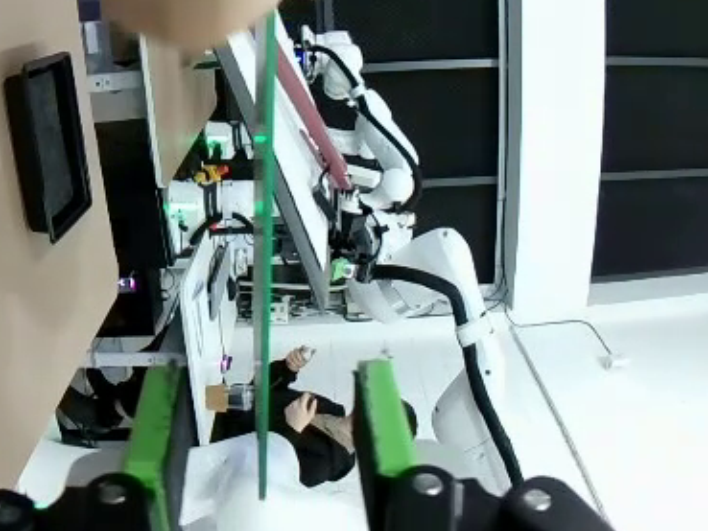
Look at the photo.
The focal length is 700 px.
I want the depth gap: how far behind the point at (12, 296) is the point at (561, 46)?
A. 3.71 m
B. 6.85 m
A

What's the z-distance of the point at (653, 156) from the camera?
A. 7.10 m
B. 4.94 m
B

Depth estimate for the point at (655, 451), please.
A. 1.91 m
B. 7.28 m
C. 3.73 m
C

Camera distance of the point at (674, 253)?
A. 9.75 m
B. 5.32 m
B

